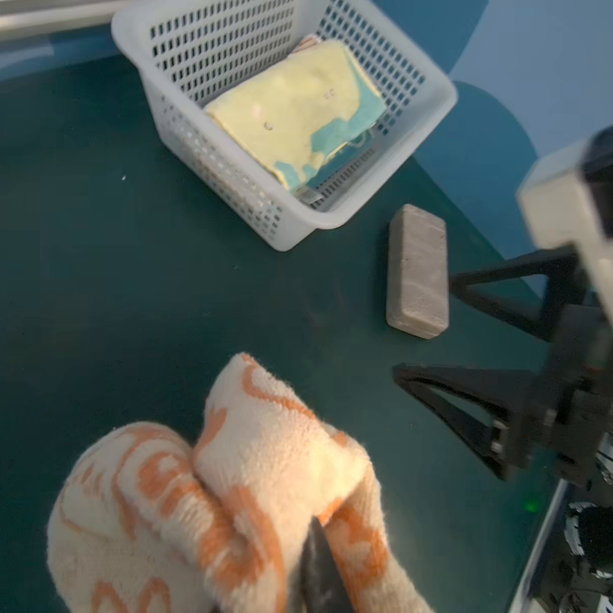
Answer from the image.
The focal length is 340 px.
- How far does the cloth at x=303, y=107 sit to either side of the jaws? [m] Number only. Positive means right.
= +0.035
- Relative move from jaws to the white basket at x=194, y=45? [m] Number only. Count right and down and forward as positive.
= (-0.082, -0.178, +0.383)
- Teleop question: on the wrist feed, do I drive up or down to aim at the cloth at x=303, y=107?
= up
